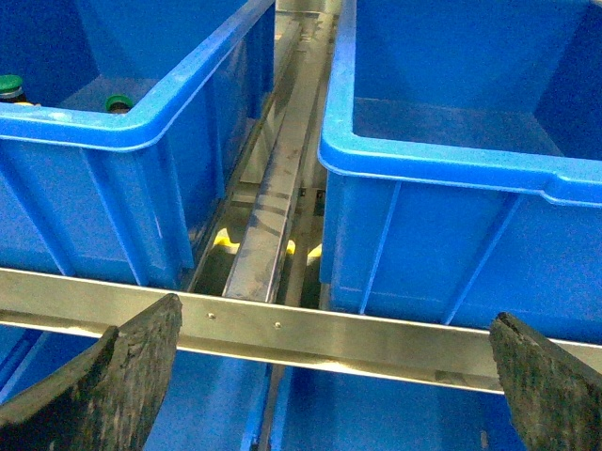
**State the distance between the gripper fingertips and the metal crossbar @ column 235, row 319.**
Roughly 19.8 cm.

